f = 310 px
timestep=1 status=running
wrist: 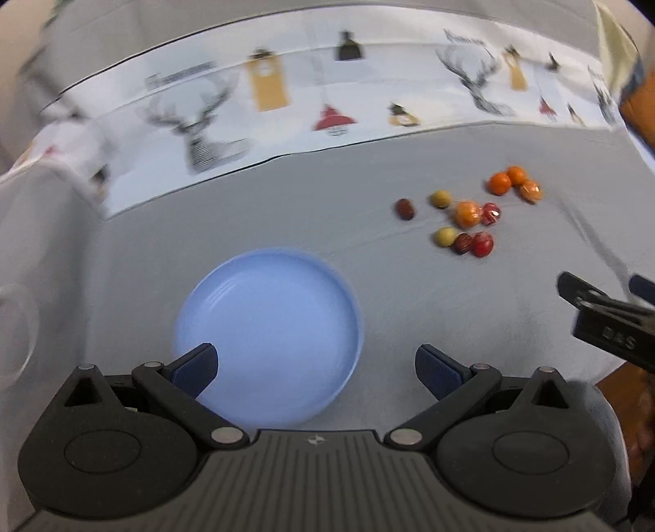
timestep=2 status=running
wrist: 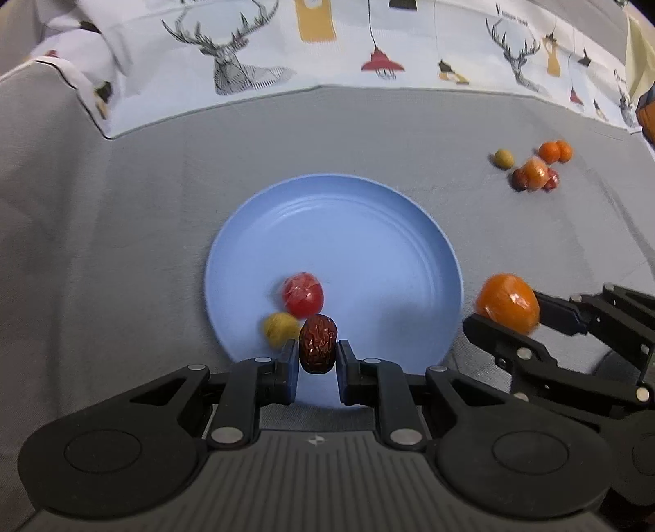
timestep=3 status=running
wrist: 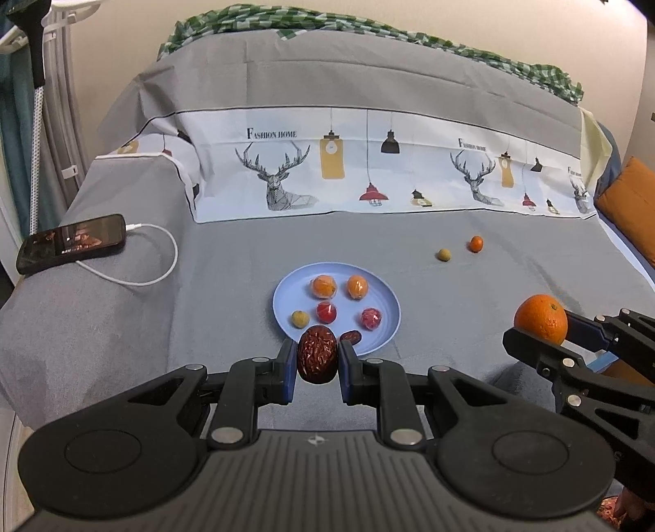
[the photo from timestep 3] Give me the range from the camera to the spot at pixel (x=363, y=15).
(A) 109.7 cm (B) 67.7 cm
(B) 67.7 cm
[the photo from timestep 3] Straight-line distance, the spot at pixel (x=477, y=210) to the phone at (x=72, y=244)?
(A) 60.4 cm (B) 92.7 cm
(B) 92.7 cm
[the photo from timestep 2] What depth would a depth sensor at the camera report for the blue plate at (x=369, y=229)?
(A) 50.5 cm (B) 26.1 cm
(B) 26.1 cm
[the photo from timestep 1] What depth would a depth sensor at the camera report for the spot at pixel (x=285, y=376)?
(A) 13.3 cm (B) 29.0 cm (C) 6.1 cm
(B) 29.0 cm
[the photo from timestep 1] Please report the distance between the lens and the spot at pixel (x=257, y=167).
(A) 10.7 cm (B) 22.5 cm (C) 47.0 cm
(C) 47.0 cm
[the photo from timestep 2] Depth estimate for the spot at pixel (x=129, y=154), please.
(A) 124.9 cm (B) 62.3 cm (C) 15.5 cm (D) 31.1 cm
(D) 31.1 cm
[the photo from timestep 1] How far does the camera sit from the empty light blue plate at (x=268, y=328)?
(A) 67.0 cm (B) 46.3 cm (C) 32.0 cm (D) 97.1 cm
(C) 32.0 cm
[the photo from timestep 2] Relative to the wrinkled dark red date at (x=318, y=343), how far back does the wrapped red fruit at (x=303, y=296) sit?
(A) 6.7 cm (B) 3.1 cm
(A) 6.7 cm
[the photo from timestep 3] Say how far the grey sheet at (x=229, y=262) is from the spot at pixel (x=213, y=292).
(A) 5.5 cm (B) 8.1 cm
(B) 8.1 cm
